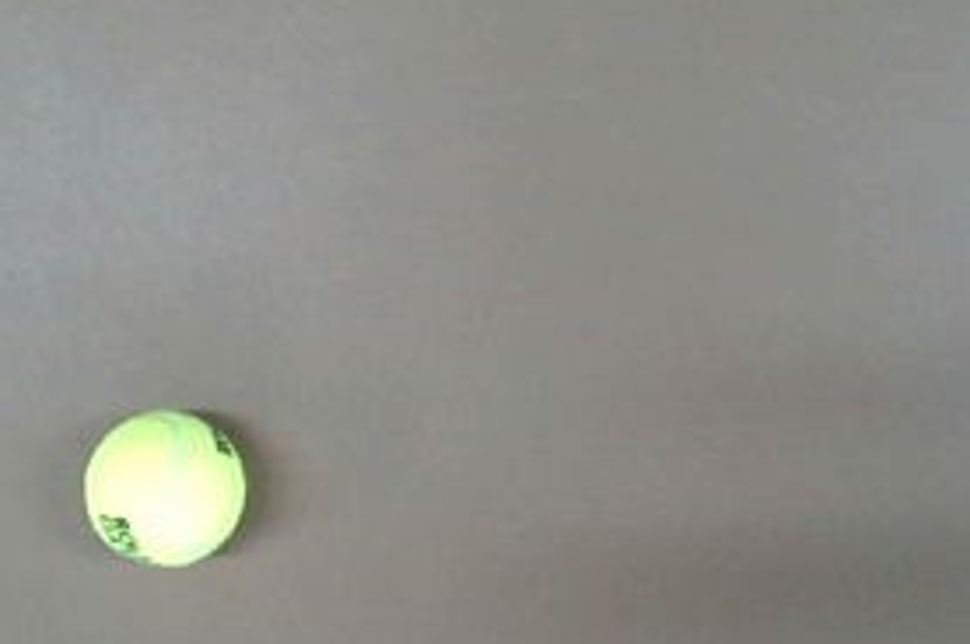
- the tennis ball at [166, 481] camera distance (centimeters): 58.2
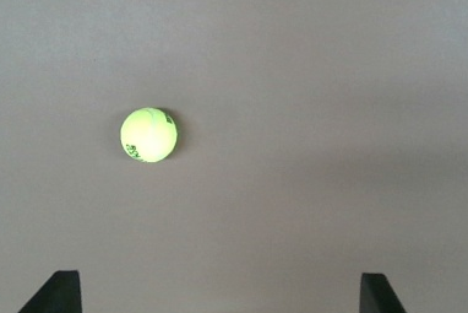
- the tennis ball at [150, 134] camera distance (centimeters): 58.1
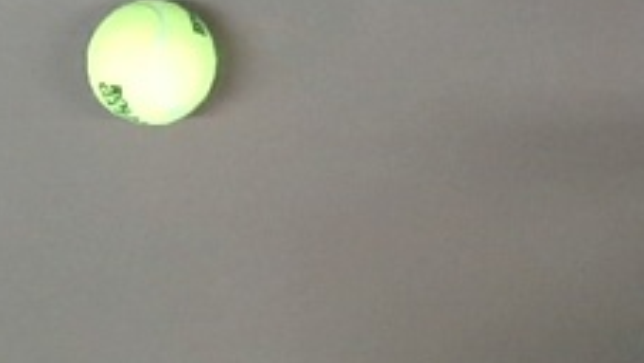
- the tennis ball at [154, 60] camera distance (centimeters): 58.4
